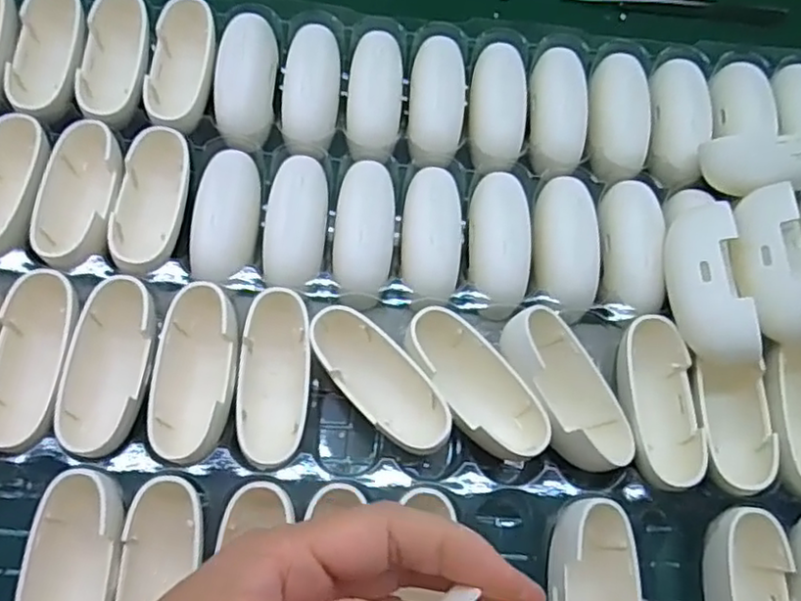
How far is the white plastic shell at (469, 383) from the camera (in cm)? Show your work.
Edge pixels: (415, 314), (536, 456)
Physical span ~ 7.4 cm
Span in the image = sqrt((536 - 415)**2 + (456 - 314)**2) = 187 px
Focal length ~ 660 px
Distance = focal length * physical span / span in the image = 660 * 7.4 / 187 = 26.1 cm
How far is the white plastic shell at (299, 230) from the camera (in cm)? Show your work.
Edge pixels: (304, 156), (287, 287)
Physical span ~ 5.8 cm
Span in the image = sqrt((304 - 287)**2 + (287 - 156)**2) = 132 px
Distance = focal length * physical span / span in the image = 660 * 5.8 / 132 = 29.0 cm
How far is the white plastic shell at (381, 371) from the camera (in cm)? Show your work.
Edge pixels: (315, 314), (444, 443)
Physical span ~ 7.4 cm
Span in the image = sqrt((444 - 315)**2 + (443 - 314)**2) = 182 px
Distance = focal length * physical span / span in the image = 660 * 7.4 / 182 = 26.8 cm
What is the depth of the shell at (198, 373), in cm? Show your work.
Edge pixels: (207, 282), (180, 465)
Physical span ~ 7.4 cm
Span in the image = sqrt((207 - 180)**2 + (465 - 282)**2) = 185 px
Distance = focal length * physical span / span in the image = 660 * 7.4 / 185 = 26.4 cm
